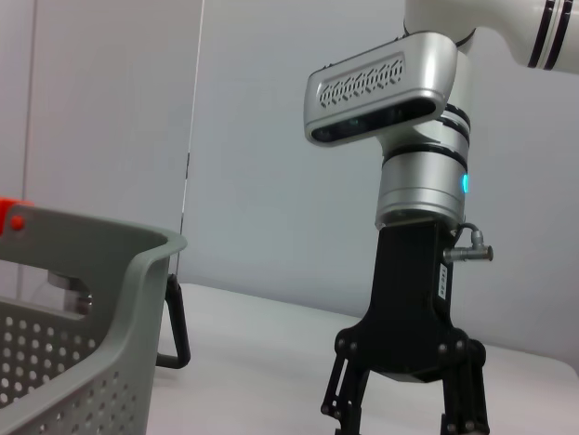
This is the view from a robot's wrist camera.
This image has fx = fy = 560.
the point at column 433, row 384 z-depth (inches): 25.3
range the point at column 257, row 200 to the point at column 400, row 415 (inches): 17.2
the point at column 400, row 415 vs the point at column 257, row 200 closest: point at column 400, row 415
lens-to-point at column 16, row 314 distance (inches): 14.0
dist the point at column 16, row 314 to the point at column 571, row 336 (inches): 29.2
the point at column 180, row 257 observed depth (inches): 37.0
